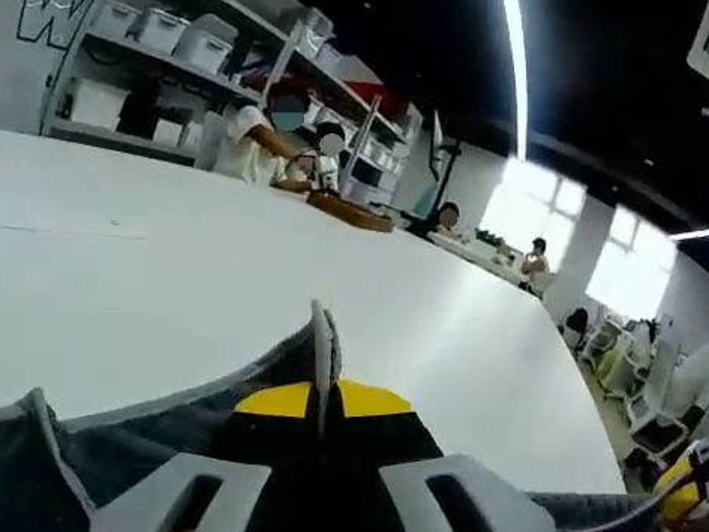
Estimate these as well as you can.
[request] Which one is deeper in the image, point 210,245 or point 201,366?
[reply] point 210,245
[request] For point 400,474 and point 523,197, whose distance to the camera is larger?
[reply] point 523,197
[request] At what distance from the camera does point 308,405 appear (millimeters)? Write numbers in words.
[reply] ninety-three millimetres
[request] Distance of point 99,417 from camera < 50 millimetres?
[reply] no
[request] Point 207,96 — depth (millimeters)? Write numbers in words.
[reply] two thousand two hundred eleven millimetres
